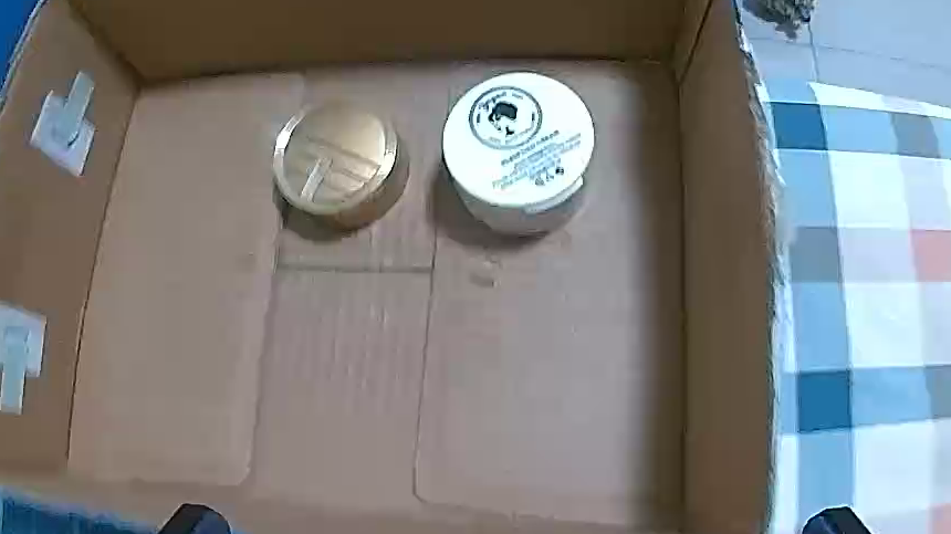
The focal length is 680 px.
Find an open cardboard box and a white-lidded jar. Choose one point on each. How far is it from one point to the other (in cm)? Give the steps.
Open cardboard box: at (740, 274), depth ≈ 23.4 cm
White-lidded jar: at (515, 149), depth ≈ 29.4 cm
Offset in the image plane ≈ 9.9 cm
Depth offset = 29.4 - 23.4 = 6.0 cm
Distance = √(offset in the image plane² + depth offset²) = √(9.9² + 6.0²) = 11.6 cm
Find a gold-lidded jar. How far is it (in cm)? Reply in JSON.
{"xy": [336, 164], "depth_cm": 31.6}
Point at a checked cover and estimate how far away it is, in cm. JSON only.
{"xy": [939, 318], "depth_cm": 30.7}
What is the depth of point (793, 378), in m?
0.307
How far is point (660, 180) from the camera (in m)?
0.329
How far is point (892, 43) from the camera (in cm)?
117.4
